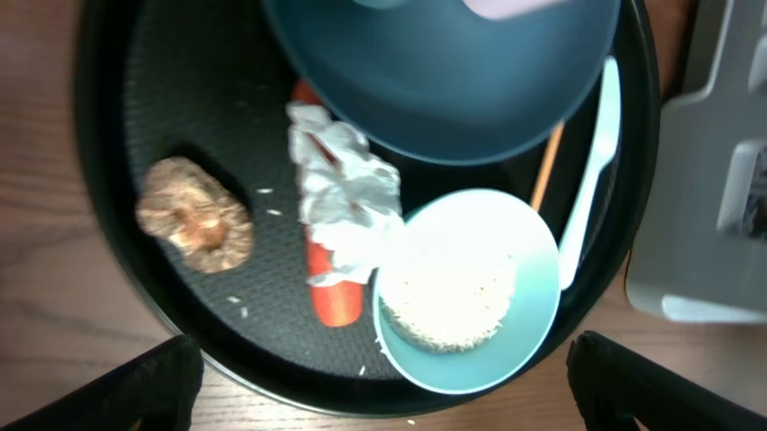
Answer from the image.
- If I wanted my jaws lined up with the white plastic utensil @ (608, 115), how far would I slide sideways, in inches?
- 6.4 inches right
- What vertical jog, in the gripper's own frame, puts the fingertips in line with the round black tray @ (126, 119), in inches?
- 1.2 inches up
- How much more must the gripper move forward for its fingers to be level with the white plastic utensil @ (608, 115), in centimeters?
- approx. 21.5 centimeters
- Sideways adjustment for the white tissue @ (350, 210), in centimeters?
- 1.6 centimeters left
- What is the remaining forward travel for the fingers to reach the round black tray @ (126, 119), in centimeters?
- approx. 12.8 centimeters
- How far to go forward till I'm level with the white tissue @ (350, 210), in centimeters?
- approx. 9.3 centimeters
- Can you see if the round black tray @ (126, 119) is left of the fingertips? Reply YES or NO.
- YES
